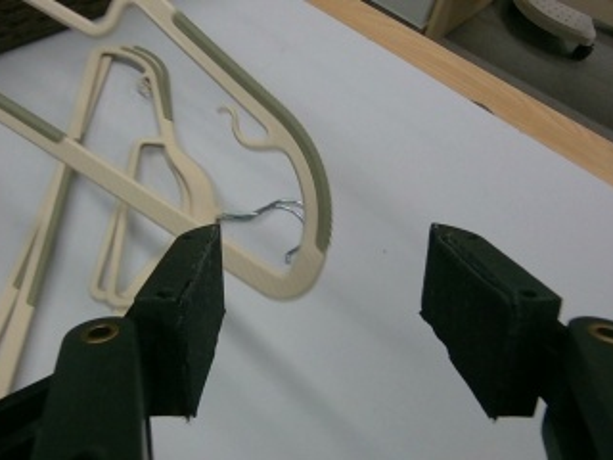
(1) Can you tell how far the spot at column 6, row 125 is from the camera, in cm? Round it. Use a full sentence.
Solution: From the viewpoint of this photo, the spot at column 6, row 125 is 34 cm away.
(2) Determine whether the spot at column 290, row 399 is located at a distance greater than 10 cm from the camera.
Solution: Yes
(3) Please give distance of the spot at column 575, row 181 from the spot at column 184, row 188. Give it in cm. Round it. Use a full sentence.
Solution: The real-world distance between the spot at column 575, row 181 and the spot at column 184, row 188 is approximately 36 cm.
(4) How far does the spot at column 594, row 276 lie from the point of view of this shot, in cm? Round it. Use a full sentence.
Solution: The camera is separated from the spot at column 594, row 276 by 34 cm.
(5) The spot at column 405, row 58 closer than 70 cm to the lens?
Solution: Yes
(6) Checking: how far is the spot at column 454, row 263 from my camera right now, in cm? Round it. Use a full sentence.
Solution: The spot at column 454, row 263 is at a depth of 9 cm.
